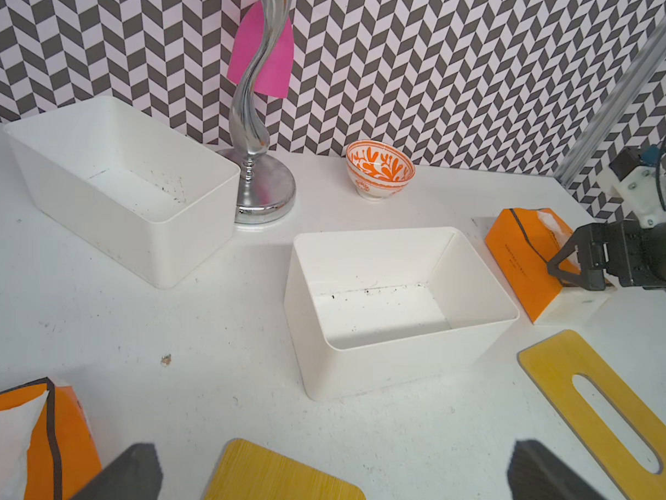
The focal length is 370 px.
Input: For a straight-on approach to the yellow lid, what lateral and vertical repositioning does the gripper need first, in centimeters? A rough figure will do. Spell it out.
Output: left by four centimetres and down by twenty-two centimetres
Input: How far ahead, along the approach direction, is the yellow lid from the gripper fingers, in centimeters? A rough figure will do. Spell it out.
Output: twelve centimetres
